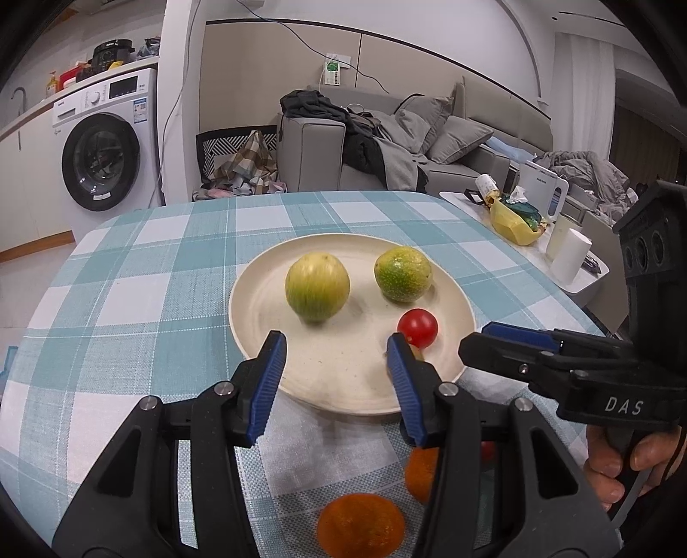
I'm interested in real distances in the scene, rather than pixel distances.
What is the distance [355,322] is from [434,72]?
8.523ft

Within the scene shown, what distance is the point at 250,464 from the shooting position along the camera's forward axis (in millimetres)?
141

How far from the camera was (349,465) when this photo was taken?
14.9 centimetres

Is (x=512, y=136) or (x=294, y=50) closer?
(x=294, y=50)

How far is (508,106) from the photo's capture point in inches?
84.30

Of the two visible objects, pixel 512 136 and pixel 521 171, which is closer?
pixel 521 171

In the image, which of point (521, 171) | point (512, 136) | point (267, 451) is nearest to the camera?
point (267, 451)

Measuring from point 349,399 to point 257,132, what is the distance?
2.059 meters

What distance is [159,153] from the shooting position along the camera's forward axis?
1140mm

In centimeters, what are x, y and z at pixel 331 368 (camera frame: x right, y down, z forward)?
(-0.4, 8.6, 21.8)

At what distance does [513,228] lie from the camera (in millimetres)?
704

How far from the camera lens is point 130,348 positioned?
0.195 metres

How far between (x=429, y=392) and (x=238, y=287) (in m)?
0.212

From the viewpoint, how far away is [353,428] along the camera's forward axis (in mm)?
174

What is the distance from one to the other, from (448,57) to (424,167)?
1.515m

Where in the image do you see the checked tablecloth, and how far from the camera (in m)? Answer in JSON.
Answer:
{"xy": [142, 274], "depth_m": 0.285}

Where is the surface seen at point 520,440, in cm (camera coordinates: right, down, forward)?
(5.0, 4.6, 4.7)

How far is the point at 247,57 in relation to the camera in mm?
1387
